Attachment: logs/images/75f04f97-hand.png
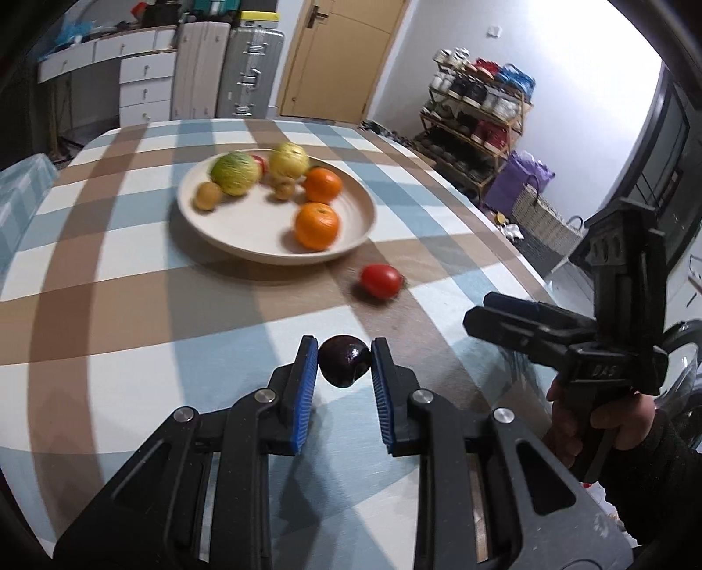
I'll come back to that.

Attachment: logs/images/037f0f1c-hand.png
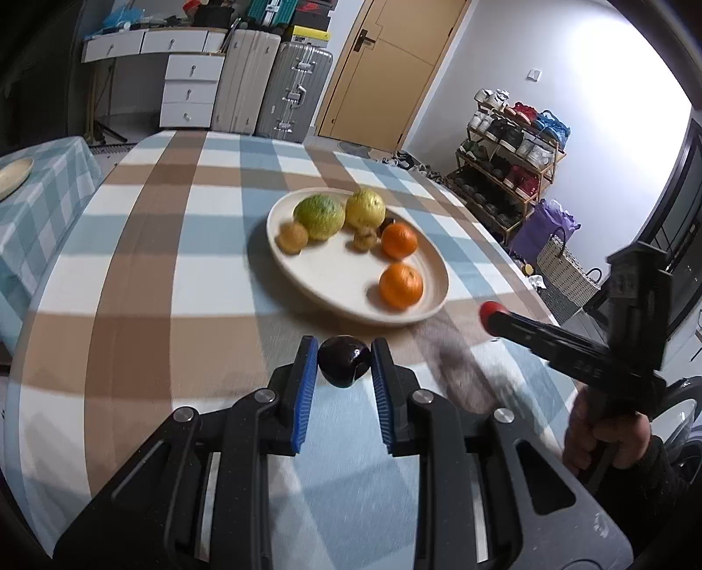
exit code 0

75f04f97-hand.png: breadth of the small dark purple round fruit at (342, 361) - 0.025 meters.
